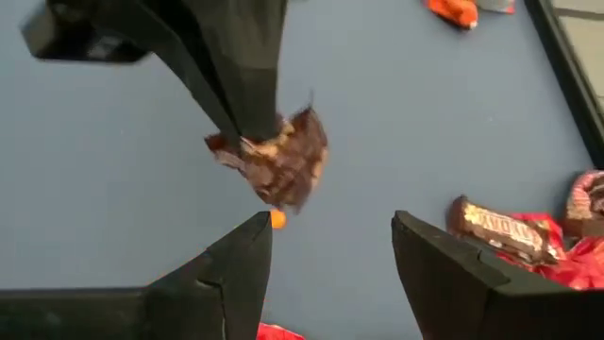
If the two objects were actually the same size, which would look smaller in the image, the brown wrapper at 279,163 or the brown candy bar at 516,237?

the brown candy bar

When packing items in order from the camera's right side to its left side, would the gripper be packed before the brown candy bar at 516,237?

no

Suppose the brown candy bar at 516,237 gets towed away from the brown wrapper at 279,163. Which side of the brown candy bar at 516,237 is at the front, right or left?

right

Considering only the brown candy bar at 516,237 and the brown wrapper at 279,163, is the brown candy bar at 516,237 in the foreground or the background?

the background

